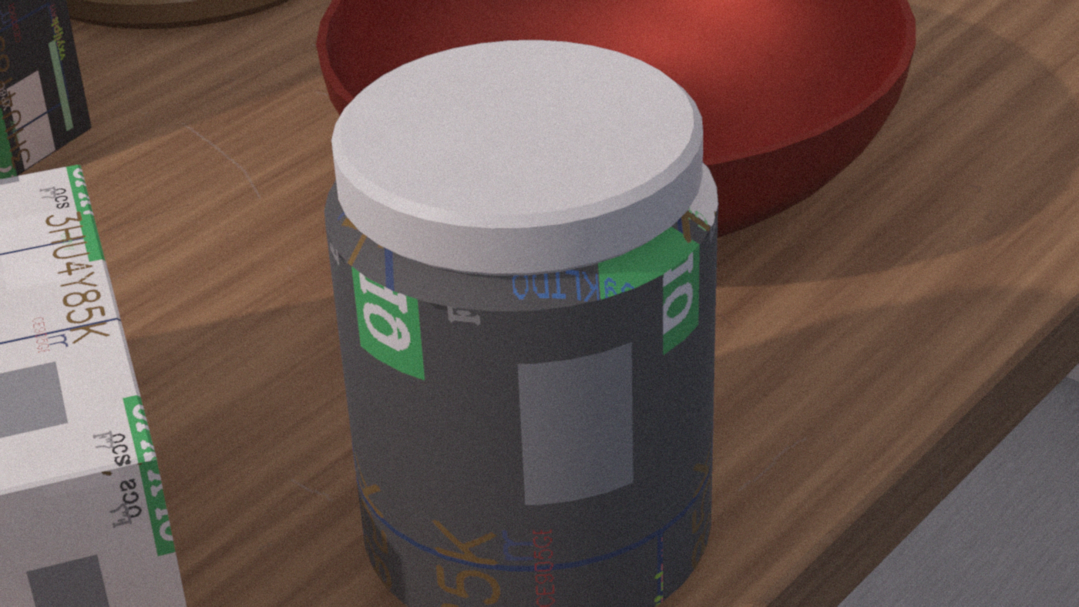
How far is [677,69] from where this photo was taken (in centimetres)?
65.7

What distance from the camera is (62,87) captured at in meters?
0.638

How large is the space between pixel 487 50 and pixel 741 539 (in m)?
0.140

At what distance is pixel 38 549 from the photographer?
0.396m

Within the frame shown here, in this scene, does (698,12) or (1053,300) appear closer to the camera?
(1053,300)

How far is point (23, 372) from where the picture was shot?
1.375ft

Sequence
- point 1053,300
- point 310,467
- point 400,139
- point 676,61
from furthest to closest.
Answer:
point 676,61 > point 1053,300 > point 310,467 > point 400,139

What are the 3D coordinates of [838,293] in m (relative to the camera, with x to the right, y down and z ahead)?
(0.090, -0.003, 0.556)

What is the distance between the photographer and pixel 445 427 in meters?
0.401

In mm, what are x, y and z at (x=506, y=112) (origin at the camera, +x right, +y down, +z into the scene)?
(-7, -42, 407)

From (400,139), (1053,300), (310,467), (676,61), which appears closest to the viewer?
(400,139)

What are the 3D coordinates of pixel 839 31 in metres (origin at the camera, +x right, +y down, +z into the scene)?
(0.102, -0.092, 0.625)

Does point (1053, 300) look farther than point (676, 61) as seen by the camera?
No

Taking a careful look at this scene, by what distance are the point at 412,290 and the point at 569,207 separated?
0.125ft

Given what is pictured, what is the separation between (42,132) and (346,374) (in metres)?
0.256

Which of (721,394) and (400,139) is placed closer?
(400,139)

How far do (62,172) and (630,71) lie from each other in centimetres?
16.5

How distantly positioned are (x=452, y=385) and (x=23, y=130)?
0.957ft

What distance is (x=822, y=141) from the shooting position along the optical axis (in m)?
0.525

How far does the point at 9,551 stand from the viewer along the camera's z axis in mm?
394

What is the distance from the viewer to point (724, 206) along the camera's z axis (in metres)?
0.525

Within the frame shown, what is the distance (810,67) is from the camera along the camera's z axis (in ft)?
2.068

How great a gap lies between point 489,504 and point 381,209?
0.241ft
